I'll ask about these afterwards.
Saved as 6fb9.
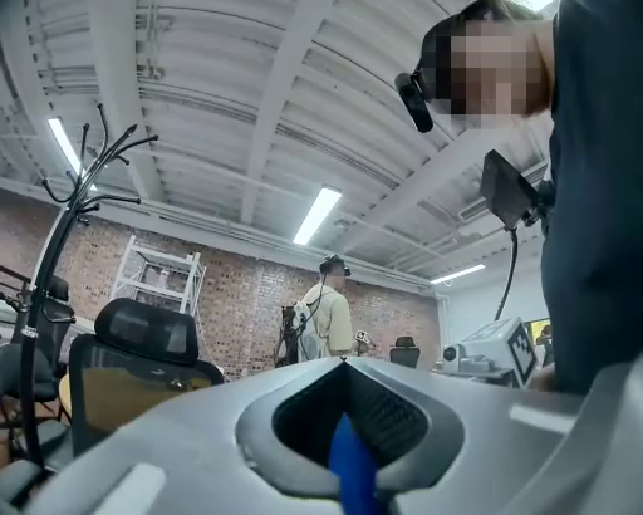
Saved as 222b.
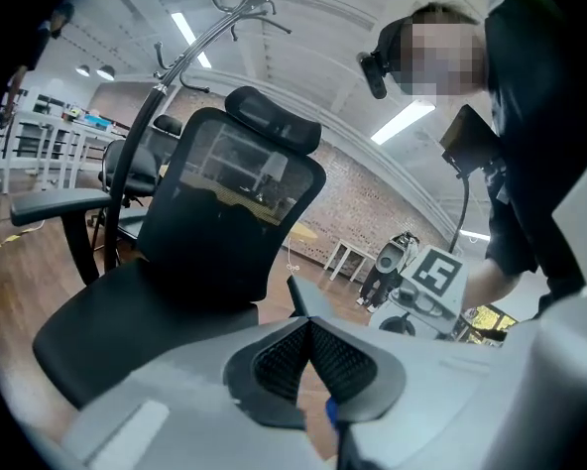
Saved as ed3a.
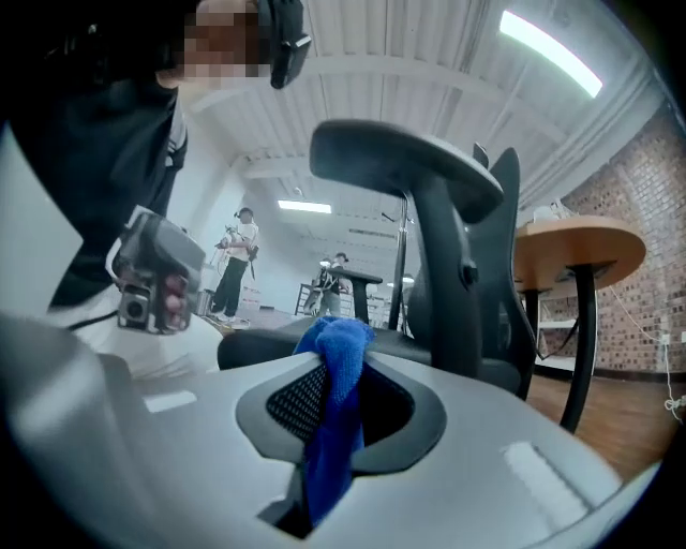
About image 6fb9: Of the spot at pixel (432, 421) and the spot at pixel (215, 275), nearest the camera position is the spot at pixel (432, 421).
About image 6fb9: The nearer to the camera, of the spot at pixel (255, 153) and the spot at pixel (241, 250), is the spot at pixel (255, 153).
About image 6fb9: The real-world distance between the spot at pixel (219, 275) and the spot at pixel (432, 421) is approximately 3.05 metres.
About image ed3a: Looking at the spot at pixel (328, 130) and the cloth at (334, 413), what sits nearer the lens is the cloth at (334, 413).
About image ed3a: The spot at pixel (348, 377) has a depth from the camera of 0.08 metres.
